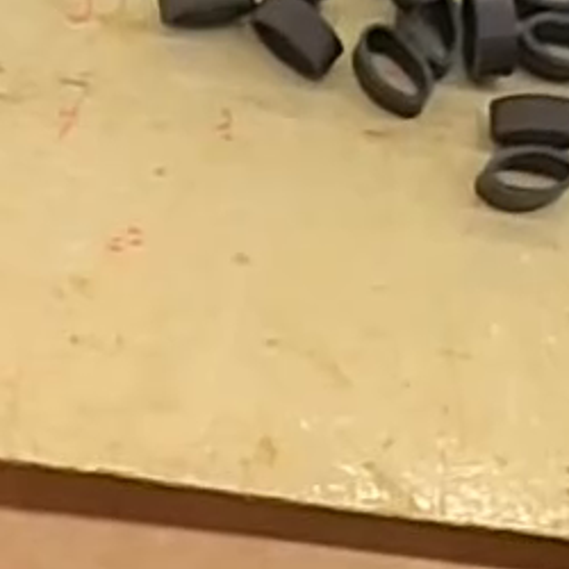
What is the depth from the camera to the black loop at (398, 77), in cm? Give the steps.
Opposite edges: (361, 33), (423, 109)
Real span across the view ≈ 2.3 cm
Span in pixels = √((423 - 361)² + (109 - 33)²) = 98 px
Focal length ≈ 1380 px
Depth = focal length · real span / span in pixels = 1380 · 2.3 / 98 = 32.4 cm
